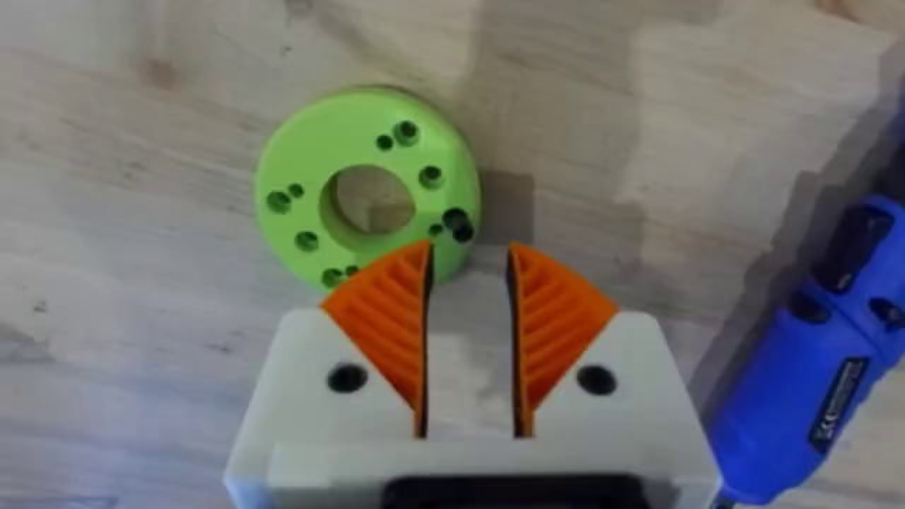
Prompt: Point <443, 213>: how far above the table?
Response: 2.0 centimeters

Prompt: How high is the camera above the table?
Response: 21.1 centimeters

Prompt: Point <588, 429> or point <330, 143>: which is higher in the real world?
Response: point <588, 429>

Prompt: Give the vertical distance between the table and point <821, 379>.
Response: 4.1 centimeters

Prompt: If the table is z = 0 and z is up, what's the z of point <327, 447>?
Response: 15.1 centimeters

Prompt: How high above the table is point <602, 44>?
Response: 0.0 centimeters

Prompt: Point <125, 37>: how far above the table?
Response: 0.0 centimeters

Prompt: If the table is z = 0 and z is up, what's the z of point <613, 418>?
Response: 14.5 centimeters

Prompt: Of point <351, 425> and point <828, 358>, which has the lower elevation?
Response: point <828, 358>

